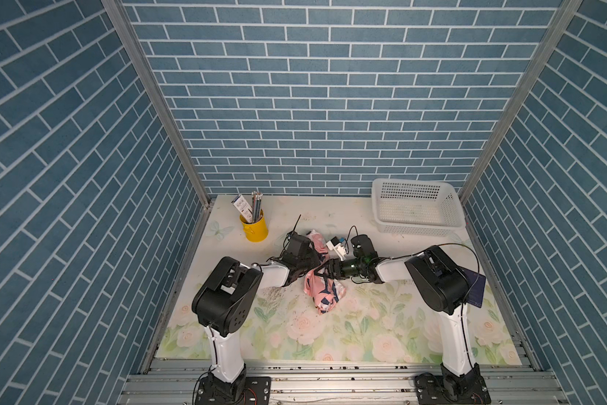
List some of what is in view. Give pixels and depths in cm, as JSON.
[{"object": "pens in cup", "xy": [256, 197], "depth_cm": 100.1}, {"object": "yellow pen cup", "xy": [256, 231], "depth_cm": 102.3}, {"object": "white plastic basket", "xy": [407, 207], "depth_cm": 121.4}]
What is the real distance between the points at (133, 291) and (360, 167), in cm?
90.2
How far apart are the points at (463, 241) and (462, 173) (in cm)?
29.8
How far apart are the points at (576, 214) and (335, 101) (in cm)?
76.6
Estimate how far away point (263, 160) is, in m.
1.100
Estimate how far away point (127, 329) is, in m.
0.771
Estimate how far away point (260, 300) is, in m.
0.925
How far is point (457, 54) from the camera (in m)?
0.816
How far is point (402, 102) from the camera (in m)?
0.921
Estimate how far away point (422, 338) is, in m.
0.853
